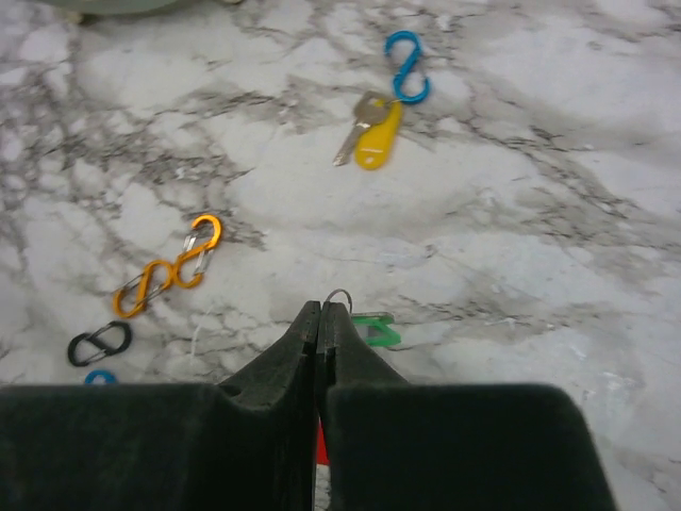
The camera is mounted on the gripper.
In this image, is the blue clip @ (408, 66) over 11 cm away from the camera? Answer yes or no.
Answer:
Yes.
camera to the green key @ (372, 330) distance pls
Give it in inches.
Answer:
9.5 in.
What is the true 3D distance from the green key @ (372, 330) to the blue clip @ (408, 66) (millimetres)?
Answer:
165 mm.
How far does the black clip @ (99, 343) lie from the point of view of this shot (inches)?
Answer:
11.3 in.
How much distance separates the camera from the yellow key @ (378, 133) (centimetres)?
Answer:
26.0 cm.
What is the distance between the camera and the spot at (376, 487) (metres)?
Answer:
0.029 m.
